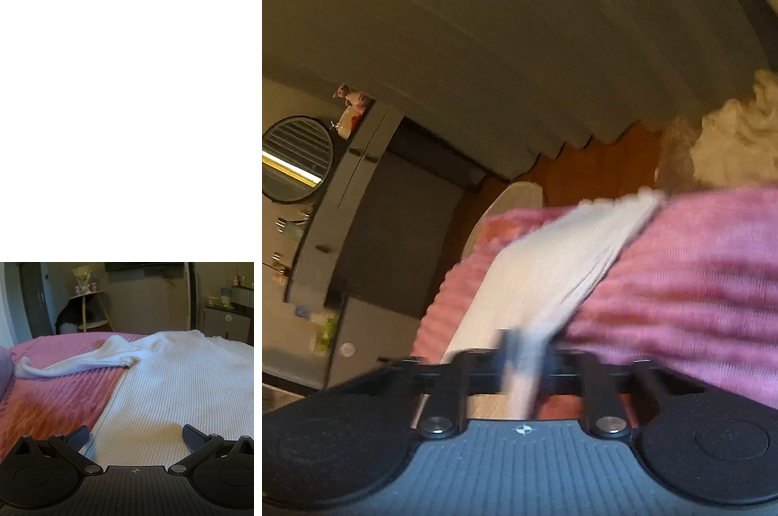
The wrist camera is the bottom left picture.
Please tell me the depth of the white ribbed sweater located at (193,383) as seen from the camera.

Around 0.204 meters.

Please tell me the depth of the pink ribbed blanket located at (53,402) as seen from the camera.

Around 0.212 meters.

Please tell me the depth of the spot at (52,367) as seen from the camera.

Around 0.289 meters.

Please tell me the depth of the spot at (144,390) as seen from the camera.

Around 0.201 meters.

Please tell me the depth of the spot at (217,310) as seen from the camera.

Around 0.852 meters.

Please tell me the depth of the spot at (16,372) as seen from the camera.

Around 0.315 meters.

